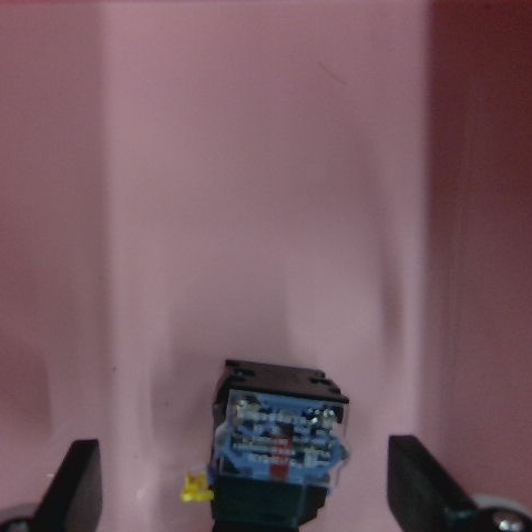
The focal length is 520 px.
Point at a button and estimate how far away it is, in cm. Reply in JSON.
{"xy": [280, 433], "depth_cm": 13.8}
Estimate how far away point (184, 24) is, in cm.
15.2
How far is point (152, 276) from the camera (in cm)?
16.2
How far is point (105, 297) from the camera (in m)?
0.163
